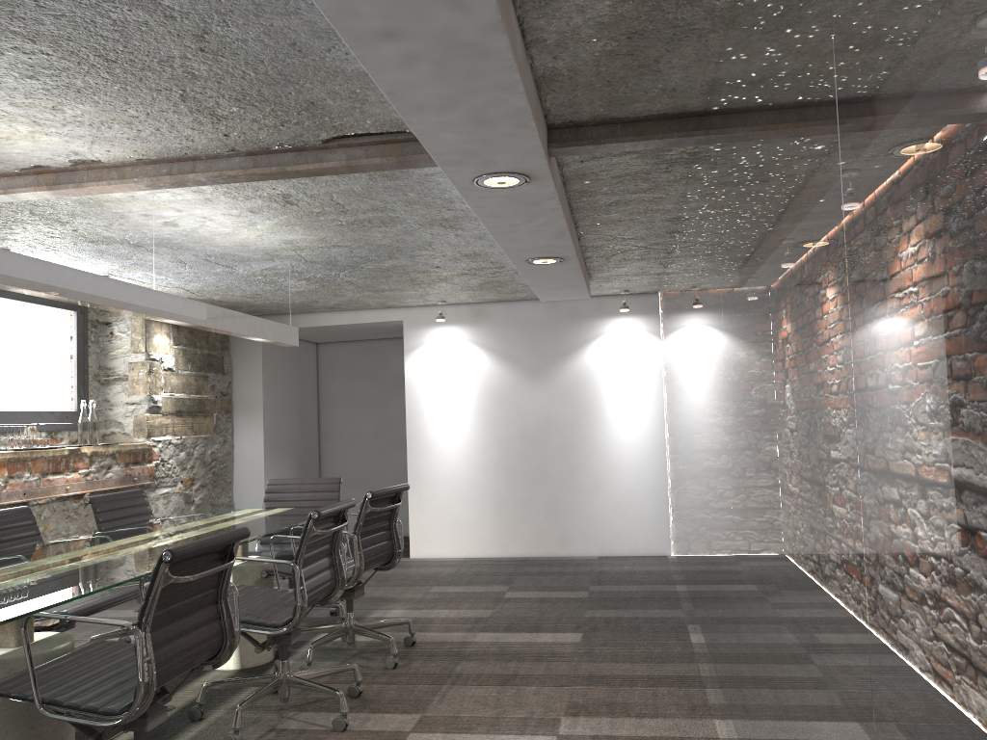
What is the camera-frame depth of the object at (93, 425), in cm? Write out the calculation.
Edges: (93, 399), (94, 445)
Physical size parallel to the image plane ≈ 30.2 cm
Size in pixels = √((94 − 93)² + (445 − 399)²) = 46 px
Focal length ≈ 850 px
Depth = focal length × physical size / size in pixels = 850 × 30.2 / 46 = 558.0 cm
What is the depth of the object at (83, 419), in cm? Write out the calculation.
Edges: (83, 399), (83, 445)
Physical size parallel to the image plane ≈ 29.9 cm
Size in pixels = 445 − 399 = 46 px
Depth = focal length × physical size / size in pixels = 850 × 29.9 / 46 = 552.5 cm
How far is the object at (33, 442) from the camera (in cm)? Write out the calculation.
Edges: (13, 445), (49, 444)
Physical size parallel to the image plane ≈ 22.2 cm
Size in pixels = √((49 − 13)² + (445 − 444)²) = 36 px
Depth = focal length × physical size / size in pixels = 850 × 22.2 / 36 = 524.2 cm
